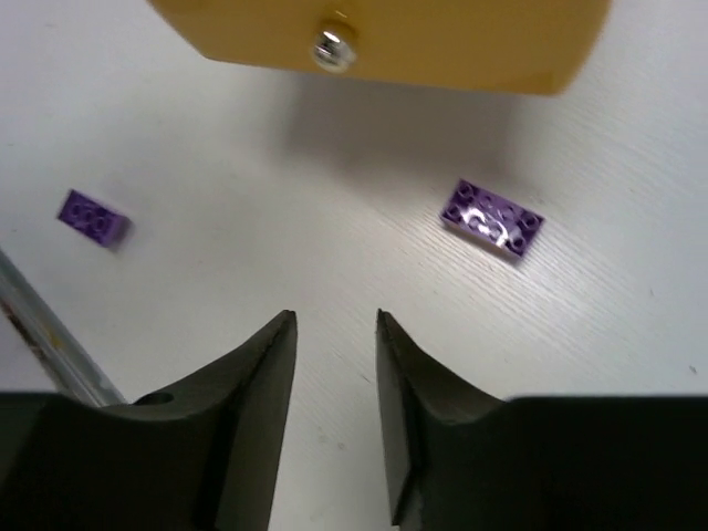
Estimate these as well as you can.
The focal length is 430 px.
(1) Name the horizontal side of the lego at (476, 210), as seen in the picture, where the gripper is.
Solution: left
(2) Which way along the image's horizontal axis does the lego at (476, 210) need to go to meet the small shiny knob? Reply with left or right.
Solution: left
(3) To reach where the small shiny knob sits, must the lego at (476, 210) move closer to the camera or farther from the camera?
Solution: closer
